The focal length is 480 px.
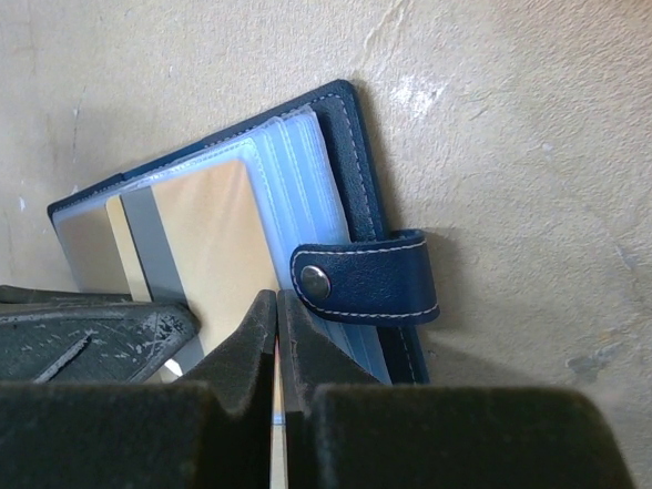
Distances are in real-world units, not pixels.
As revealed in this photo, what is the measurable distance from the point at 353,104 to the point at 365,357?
0.069 m

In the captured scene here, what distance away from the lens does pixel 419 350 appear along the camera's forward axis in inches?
5.32

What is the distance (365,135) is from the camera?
0.127 meters

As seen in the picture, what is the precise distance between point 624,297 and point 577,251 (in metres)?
0.013

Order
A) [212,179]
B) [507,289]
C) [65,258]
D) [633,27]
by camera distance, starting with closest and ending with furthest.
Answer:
1. [633,27]
2. [507,289]
3. [212,179]
4. [65,258]

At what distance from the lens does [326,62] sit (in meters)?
0.131

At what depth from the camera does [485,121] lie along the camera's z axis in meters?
0.114

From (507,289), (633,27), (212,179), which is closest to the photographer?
(633,27)

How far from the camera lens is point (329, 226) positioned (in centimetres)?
13.3

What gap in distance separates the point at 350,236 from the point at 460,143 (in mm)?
36

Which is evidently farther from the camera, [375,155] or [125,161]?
[125,161]

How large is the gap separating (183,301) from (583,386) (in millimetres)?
126

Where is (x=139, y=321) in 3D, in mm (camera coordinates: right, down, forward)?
(-63, 26, 157)

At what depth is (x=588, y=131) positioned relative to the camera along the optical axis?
105mm

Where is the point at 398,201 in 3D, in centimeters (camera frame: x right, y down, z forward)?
(1.9, -1.1, 13.0)

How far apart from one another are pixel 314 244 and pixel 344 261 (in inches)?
0.45

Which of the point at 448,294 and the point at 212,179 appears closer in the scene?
the point at 448,294

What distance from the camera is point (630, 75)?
99mm

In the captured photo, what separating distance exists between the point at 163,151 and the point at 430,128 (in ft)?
0.330

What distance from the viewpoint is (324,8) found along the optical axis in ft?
0.419

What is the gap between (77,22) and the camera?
0.597 ft

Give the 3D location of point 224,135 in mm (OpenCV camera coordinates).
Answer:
(-32, -34, 149)

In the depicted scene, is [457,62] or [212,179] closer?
[457,62]
